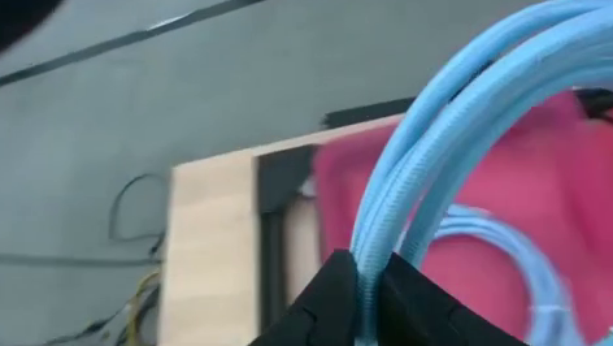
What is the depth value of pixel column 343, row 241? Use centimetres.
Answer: 31.0 cm
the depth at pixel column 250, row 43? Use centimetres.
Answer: 180.0 cm
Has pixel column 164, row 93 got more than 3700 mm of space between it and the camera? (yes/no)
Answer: no
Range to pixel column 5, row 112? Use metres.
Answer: 2.164 m
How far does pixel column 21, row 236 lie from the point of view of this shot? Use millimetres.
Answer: 1738 mm
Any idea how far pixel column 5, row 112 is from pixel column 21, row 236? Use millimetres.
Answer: 775 mm
